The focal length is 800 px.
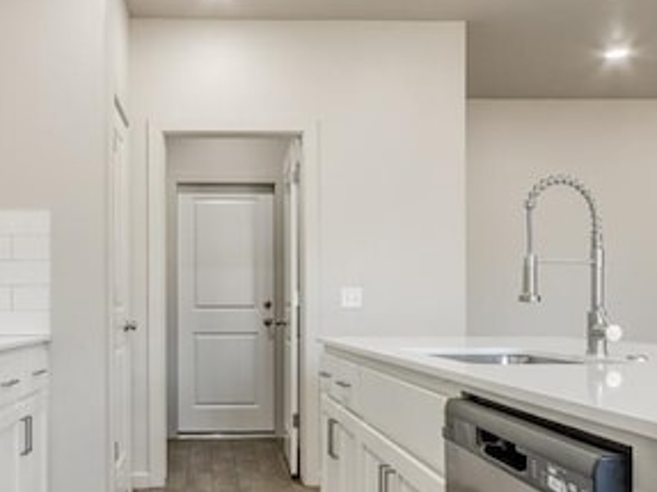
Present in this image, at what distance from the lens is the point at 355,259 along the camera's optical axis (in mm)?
4593

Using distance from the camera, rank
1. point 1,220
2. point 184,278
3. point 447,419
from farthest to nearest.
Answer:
point 184,278, point 1,220, point 447,419

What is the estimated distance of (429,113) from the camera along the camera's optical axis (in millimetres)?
4742

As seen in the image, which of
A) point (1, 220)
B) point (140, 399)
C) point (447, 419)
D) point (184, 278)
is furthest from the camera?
point (184, 278)

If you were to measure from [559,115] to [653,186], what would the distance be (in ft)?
2.98

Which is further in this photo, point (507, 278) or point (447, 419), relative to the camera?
point (507, 278)

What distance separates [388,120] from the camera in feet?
15.4

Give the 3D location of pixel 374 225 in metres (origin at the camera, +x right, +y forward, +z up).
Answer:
(0.23, 4.63, 0.11)

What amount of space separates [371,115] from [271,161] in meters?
1.65

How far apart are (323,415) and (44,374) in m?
1.13

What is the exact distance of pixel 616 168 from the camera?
22.6 ft

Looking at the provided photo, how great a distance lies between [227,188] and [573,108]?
2.86 meters

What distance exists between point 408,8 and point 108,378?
2641 mm

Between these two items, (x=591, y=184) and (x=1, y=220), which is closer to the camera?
(x=1, y=220)

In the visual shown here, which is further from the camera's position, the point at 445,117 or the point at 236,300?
the point at 236,300

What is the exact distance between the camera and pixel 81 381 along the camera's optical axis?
315cm

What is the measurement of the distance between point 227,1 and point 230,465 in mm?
2784

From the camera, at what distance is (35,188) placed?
318 centimetres

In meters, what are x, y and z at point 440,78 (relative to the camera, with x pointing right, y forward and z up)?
(0.60, 4.78, 0.94)

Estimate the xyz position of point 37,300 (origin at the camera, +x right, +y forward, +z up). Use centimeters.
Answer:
(-120, 313, -22)

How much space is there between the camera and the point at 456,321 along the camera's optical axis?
4665 mm

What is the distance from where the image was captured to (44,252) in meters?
3.16

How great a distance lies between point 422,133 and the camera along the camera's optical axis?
472 cm
